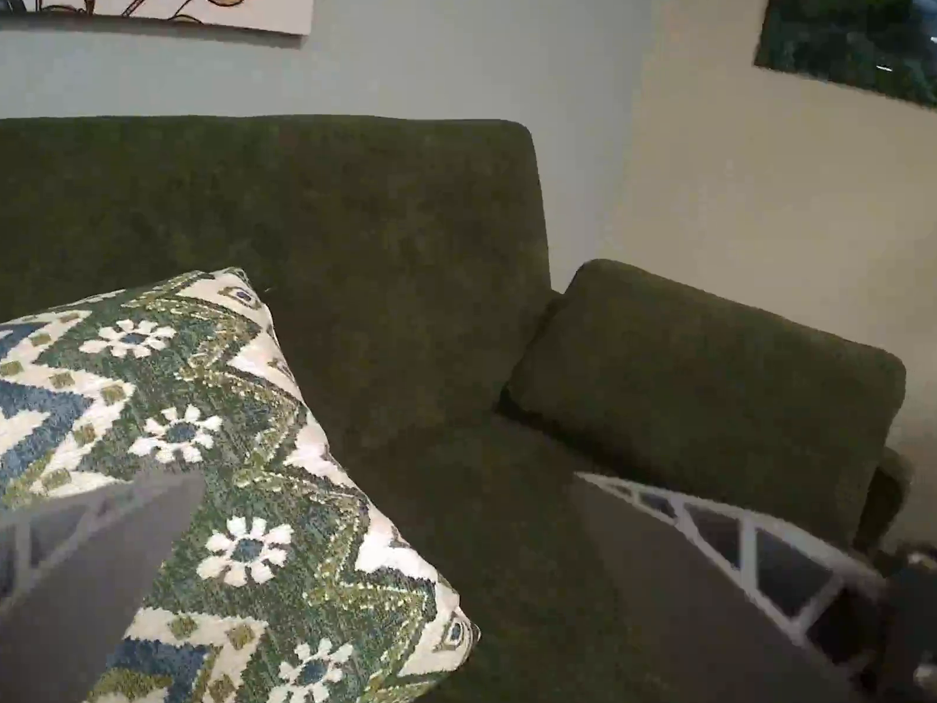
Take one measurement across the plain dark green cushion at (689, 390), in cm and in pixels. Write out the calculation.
True span ≈ 46.4 cm
Edge pixels: (536, 339), (880, 455)
Span in the image = √((880 - 536)² + (455 - 339)²) = 363 px
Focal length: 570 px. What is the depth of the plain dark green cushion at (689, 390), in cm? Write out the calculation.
Depth = focal length · true span / span in the image = 570 · 46.4 / 363 = 72.9 cm
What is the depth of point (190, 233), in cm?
56.6
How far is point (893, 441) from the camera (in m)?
1.331
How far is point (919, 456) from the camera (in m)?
1.279
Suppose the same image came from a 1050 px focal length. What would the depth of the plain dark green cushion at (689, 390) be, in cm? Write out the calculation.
Depth = focal length · true span / span in the image = 1050 · 46.4 / 363 = 134.2 cm
